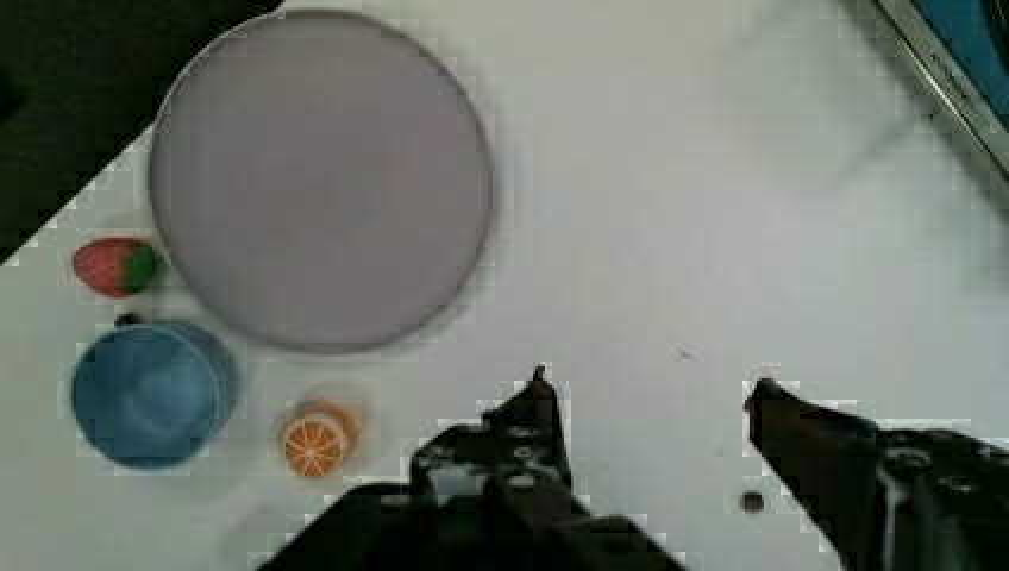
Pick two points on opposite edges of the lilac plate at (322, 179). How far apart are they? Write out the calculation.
Real size ≈ 24.1 cm
Edge pixels: (148, 180), (493, 180)
Apparent size = 493 - 148 = 345 px
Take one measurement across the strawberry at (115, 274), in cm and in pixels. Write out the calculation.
Real size ≈ 4.1 cm
Edge pixels: (115, 239), (115, 298)
Apparent size = 298 - 239 = 59 px
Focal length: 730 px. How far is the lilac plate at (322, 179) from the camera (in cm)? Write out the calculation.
Depth = focal length · real size / apparent size = 730 · 24.1 / 345 = 51.0 cm
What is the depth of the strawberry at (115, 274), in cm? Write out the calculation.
Depth = focal length · real size / apparent size = 730 · 4.1 / 59 = 50.7 cm
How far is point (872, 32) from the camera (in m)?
0.538
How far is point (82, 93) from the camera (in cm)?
112.6
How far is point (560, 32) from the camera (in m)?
0.538
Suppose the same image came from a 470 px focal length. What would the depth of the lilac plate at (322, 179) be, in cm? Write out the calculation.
Depth = focal length · real size / apparent size = 470 · 24.1 / 345 = 32.8 cm
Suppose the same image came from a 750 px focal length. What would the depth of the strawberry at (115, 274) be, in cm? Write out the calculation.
Depth = focal length · real size / apparent size = 750 · 4.1 / 59 = 52.1 cm
